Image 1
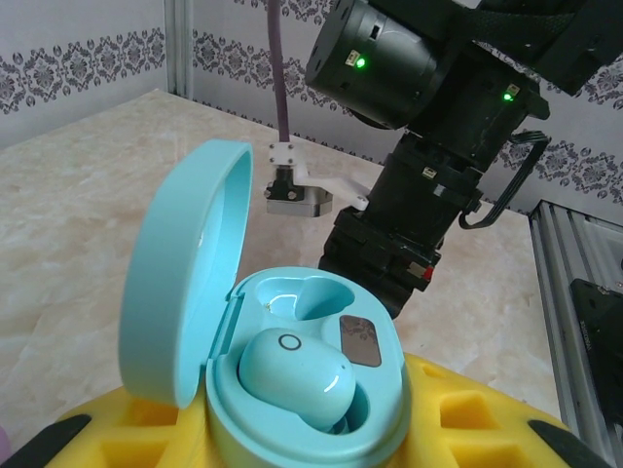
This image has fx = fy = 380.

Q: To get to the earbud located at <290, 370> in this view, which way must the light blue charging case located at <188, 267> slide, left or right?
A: Right
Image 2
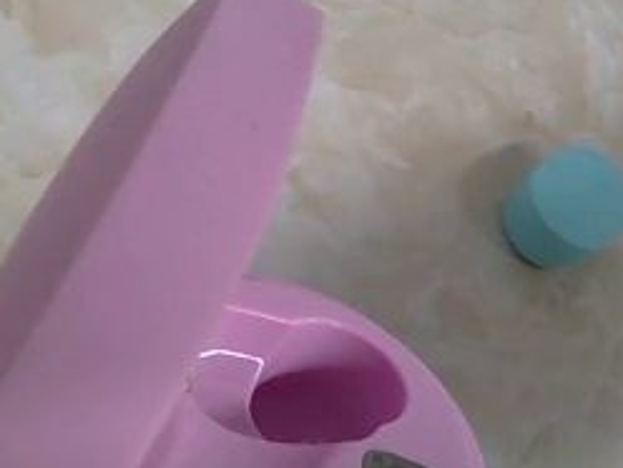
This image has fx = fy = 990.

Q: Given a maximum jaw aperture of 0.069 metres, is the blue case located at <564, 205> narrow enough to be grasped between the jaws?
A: Yes
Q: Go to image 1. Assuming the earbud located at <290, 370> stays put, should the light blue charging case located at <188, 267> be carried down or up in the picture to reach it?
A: Down
